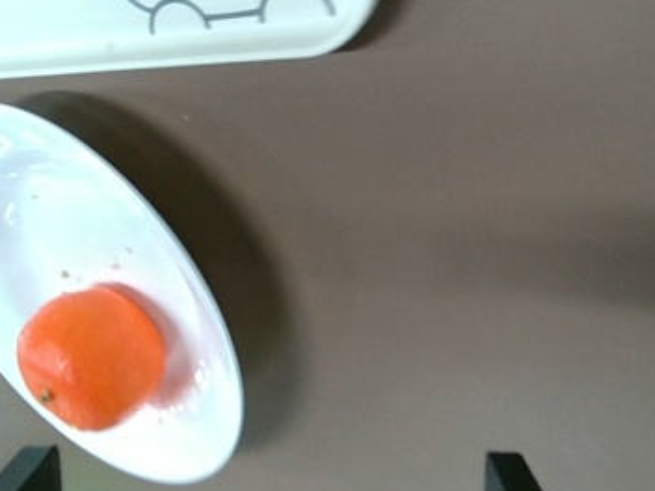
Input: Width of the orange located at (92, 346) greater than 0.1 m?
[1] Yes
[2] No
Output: 2
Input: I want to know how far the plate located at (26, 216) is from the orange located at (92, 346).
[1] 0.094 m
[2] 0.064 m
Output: 1
